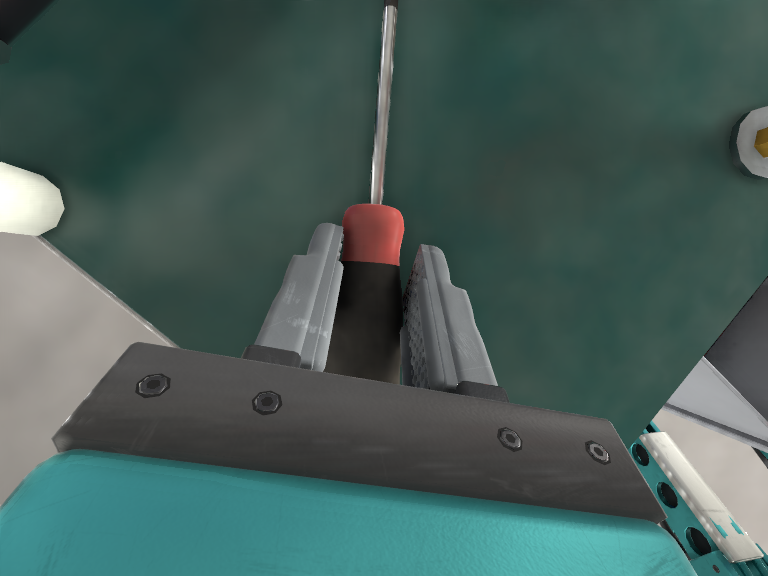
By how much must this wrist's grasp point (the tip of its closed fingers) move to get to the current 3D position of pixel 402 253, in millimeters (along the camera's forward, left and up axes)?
(27, -13, 7)

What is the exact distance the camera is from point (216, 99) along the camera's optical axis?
0.17 metres

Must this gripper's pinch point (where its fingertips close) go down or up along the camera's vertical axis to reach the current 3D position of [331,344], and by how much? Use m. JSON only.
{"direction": "down", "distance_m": 0.033}

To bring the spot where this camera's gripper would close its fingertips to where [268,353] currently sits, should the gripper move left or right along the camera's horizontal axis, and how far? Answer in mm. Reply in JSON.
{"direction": "left", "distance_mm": 21}

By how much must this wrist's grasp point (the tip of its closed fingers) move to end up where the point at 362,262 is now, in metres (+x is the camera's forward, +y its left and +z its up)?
(-0.013, 0.005, -0.001)

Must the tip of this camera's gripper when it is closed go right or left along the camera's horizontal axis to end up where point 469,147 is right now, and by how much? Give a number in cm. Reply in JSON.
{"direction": "right", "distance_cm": 4.8}

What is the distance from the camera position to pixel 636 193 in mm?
197

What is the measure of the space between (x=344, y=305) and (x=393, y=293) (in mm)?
20

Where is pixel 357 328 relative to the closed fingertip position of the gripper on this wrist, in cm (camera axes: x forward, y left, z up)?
(-1.7, 0.6, -2.6)

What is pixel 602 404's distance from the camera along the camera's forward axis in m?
0.20

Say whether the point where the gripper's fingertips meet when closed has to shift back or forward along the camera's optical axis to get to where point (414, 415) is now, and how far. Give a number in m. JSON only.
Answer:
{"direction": "back", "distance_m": 0.089}

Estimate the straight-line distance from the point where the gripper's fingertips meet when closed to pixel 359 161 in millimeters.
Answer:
57

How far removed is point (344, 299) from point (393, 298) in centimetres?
1.9

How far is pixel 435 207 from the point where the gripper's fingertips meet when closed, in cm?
5.2

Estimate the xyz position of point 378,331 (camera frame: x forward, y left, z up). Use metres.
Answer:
(0.136, 0.002, -0.017)

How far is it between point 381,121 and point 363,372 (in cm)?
10.4

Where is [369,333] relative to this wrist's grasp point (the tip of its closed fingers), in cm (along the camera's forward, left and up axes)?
(-1.8, 0.2, -2.8)

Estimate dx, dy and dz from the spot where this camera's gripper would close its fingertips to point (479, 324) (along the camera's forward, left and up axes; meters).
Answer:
(0.034, -0.054, -0.030)

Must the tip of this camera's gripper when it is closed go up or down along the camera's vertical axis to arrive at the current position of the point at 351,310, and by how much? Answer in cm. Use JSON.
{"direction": "down", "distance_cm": 1.9}

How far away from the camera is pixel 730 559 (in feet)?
1.21
